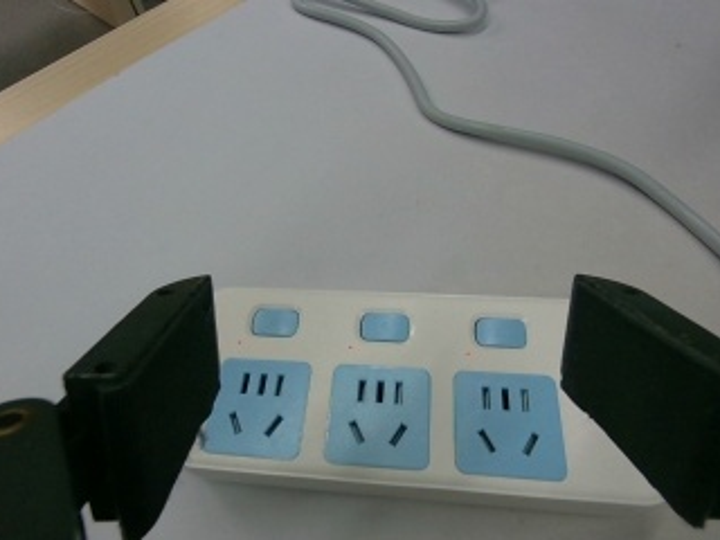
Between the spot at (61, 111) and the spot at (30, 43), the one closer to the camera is the spot at (61, 111).
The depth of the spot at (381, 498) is 18 centimetres.
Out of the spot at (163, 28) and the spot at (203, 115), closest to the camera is the spot at (203, 115).
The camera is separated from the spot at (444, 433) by 16 centimetres.
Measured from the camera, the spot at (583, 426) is 16 centimetres away.
